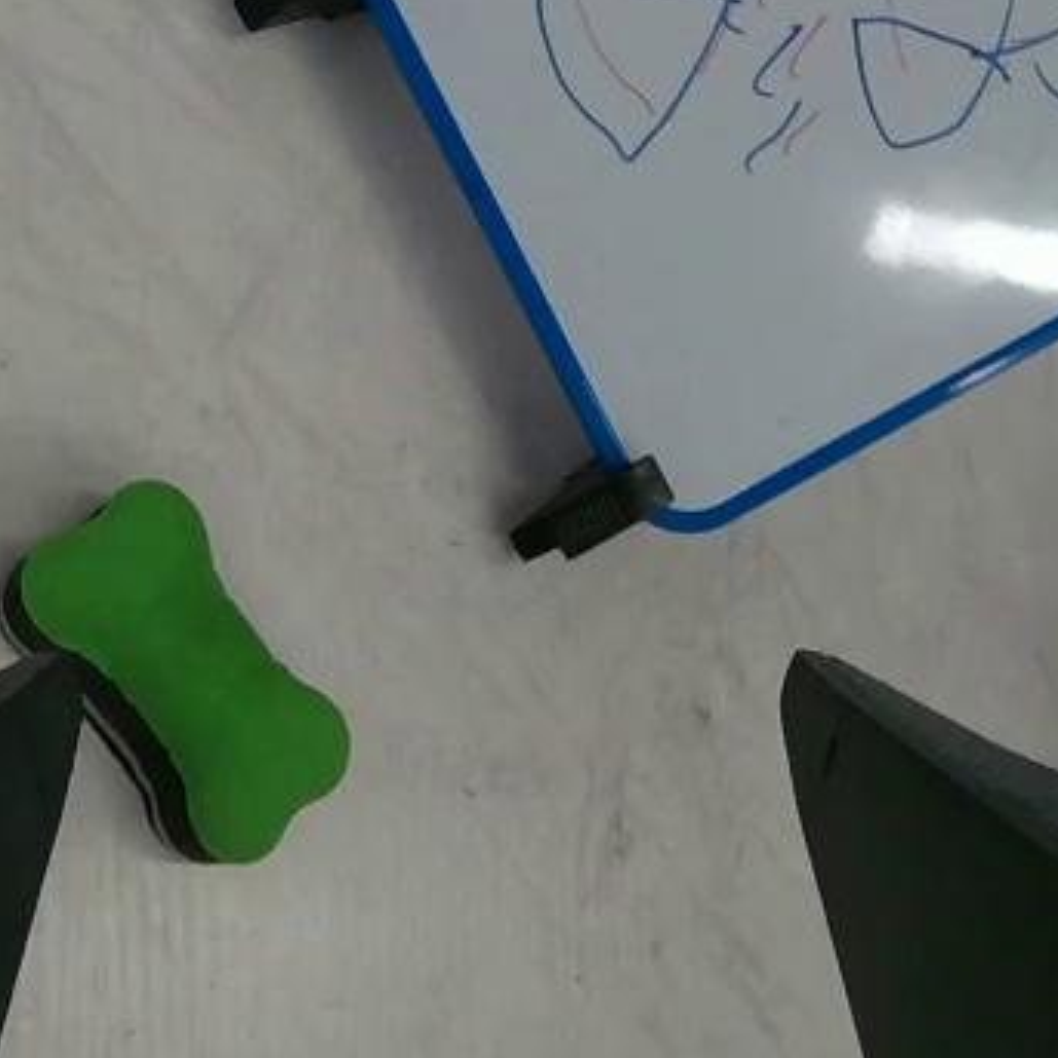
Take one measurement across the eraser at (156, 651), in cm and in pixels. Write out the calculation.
True span ≈ 7.0 cm
Opposite edges: (70, 528), (283, 831)
Span in the image = √((283 - 70)² + (831 - 528)²) = 370 px
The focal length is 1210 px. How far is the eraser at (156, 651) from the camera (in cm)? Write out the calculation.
Distance from the camera = focal length · true span / span in the image = 1210 · 7.0 / 370 = 22.9 cm
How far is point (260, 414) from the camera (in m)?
0.27
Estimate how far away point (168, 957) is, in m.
0.23
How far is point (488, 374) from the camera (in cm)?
31.9
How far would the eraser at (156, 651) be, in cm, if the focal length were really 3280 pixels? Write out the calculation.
Distance from the camera = focal length · true span / span in the image = 3280 · 7.0 / 370 = 62.1 cm
